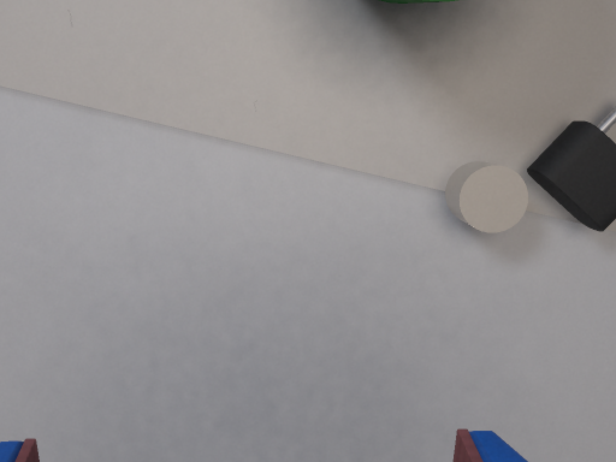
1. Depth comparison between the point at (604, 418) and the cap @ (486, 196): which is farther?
The point at (604, 418).
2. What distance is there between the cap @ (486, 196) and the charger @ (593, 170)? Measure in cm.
4.3 cm.
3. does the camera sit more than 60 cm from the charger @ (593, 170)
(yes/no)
No.
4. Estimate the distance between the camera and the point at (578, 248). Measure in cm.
29.8 cm.
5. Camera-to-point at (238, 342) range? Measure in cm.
30.1 cm.
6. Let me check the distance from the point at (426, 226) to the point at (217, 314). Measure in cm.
10.2 cm.
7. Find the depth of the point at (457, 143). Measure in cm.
28.6 cm.
